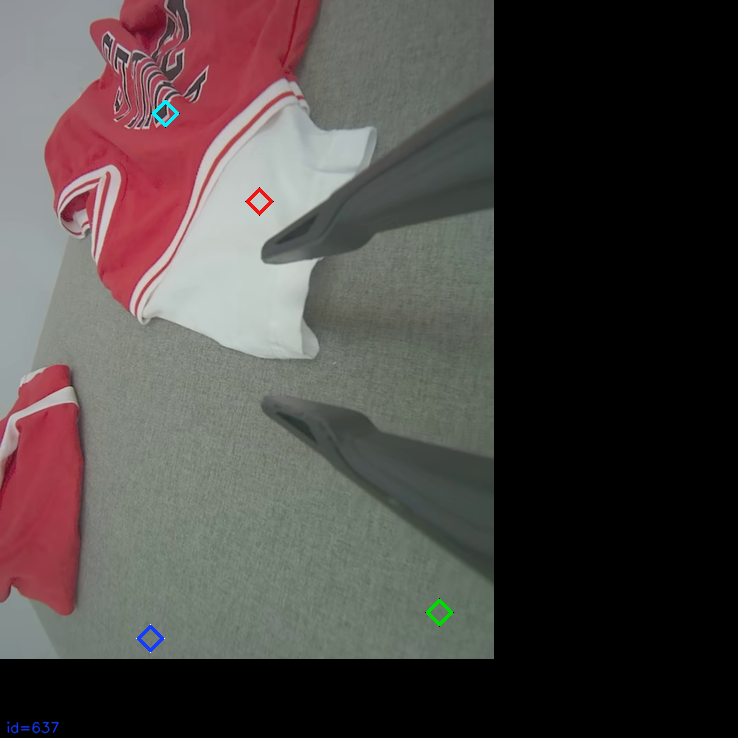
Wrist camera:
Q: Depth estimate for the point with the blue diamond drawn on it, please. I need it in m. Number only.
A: 0.166
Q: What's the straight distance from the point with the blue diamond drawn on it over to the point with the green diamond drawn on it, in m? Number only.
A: 0.147
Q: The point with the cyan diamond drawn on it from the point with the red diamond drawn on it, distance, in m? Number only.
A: 0.104
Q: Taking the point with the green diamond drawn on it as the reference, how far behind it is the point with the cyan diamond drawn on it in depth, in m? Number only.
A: 0.096
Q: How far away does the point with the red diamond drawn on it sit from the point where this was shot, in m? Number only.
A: 0.157
